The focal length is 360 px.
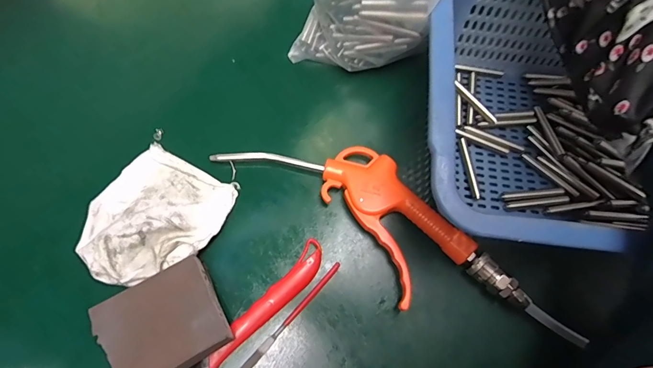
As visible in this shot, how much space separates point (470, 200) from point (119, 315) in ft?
0.97

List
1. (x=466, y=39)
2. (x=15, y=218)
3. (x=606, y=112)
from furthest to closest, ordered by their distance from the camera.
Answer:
(x=15, y=218) → (x=466, y=39) → (x=606, y=112)

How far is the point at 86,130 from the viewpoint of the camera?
870 millimetres

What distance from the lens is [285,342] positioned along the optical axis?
283 mm

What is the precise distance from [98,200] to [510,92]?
1.302 ft

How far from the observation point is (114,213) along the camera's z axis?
301 millimetres

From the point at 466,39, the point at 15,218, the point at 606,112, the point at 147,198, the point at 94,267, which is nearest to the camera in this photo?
the point at 606,112

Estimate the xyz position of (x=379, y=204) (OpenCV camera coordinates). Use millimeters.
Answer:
(45, 17, 302)

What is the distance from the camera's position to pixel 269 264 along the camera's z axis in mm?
302

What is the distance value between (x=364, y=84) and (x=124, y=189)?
0.25 meters

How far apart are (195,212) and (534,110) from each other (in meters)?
0.33

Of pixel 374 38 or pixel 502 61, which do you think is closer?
pixel 374 38

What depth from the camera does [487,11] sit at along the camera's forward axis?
1.047 ft

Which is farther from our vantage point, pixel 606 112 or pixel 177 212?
pixel 177 212

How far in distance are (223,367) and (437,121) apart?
9.53 inches

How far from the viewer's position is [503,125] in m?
0.35

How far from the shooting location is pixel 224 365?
0.28 meters

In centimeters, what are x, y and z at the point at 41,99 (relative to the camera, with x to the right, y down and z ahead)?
(-62.7, -18.6, 79.2)

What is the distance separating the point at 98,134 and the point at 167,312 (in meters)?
0.81

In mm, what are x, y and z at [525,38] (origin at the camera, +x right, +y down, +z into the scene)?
(187, -136, 338)

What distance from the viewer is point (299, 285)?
28.5 centimetres

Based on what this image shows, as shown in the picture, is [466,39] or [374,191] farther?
[466,39]

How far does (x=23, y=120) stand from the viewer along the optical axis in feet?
2.54
